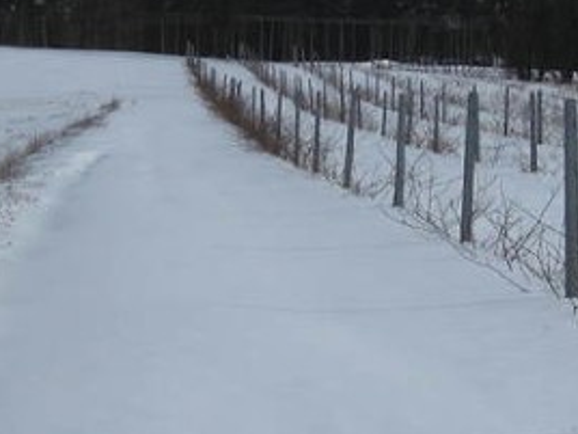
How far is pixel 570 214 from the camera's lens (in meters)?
8.03

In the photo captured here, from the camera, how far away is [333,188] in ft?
53.8

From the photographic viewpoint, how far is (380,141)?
25422 millimetres

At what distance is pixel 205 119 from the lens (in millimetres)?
35563

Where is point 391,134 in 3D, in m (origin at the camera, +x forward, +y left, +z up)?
(28.18, -2.62, 2.08)

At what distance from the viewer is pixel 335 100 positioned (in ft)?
135

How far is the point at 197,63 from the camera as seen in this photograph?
7259 cm

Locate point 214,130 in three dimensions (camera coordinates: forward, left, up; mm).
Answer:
(30517, 1969, 2349)

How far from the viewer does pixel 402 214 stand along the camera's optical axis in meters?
13.3

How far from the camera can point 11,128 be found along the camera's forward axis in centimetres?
3577

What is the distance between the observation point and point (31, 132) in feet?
108
